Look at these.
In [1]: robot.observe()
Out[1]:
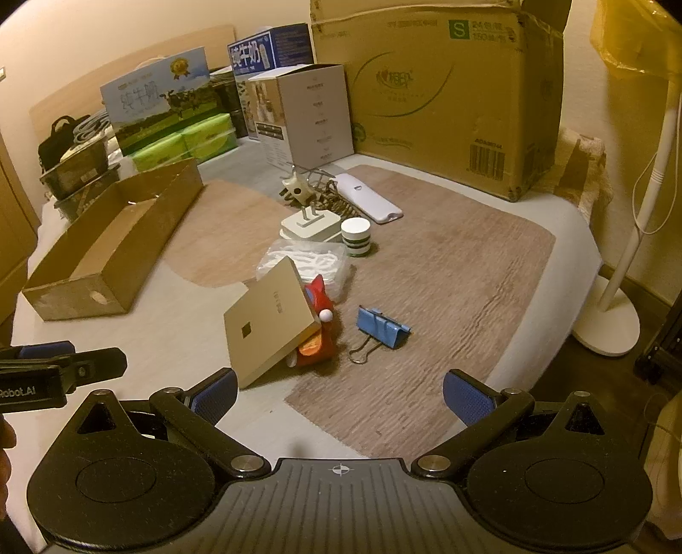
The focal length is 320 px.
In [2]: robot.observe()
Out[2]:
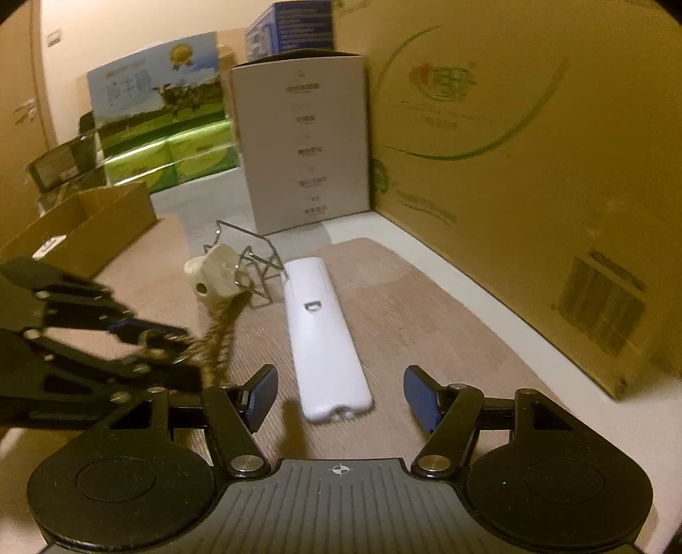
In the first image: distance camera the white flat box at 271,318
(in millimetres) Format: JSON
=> {"result_mm": 251}
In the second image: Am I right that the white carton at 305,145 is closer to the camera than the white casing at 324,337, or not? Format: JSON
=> {"result": false}
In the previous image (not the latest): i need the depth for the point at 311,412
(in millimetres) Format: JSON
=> {"result_mm": 223}
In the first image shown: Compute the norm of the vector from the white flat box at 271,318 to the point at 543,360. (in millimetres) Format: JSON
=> {"result_mm": 263}
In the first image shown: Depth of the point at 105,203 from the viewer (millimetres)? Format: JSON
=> {"result_mm": 499}
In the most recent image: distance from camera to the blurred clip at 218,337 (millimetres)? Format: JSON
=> {"result_mm": 211}
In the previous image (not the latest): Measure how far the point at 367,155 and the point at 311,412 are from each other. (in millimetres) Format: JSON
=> {"result_mm": 488}
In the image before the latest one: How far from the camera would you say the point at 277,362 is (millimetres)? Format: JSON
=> {"result_mm": 259}
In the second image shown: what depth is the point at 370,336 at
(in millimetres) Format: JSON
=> {"result_mm": 211}
